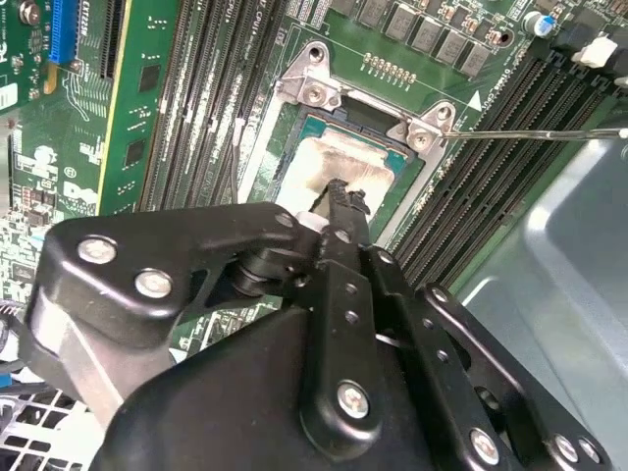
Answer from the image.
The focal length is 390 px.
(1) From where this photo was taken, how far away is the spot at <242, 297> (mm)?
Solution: Looks like 107mm.
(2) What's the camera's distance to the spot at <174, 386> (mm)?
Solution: Around 57mm.
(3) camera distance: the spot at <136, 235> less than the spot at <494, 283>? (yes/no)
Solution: Yes.
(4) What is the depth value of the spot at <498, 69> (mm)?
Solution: 147mm from the camera.
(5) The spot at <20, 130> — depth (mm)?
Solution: It's 162mm away.
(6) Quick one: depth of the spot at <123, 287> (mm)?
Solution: Somewhere near 64mm.
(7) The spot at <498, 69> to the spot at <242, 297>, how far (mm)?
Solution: That's roughly 127mm.
